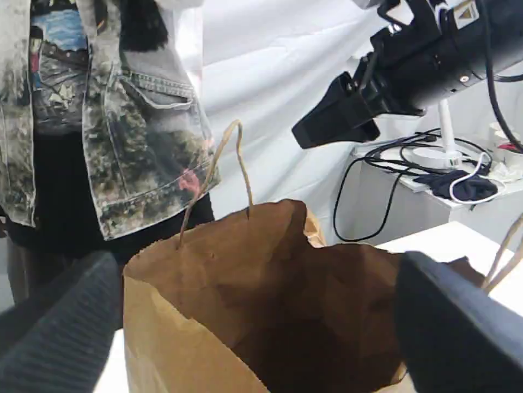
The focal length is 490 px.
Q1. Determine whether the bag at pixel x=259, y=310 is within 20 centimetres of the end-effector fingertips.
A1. no

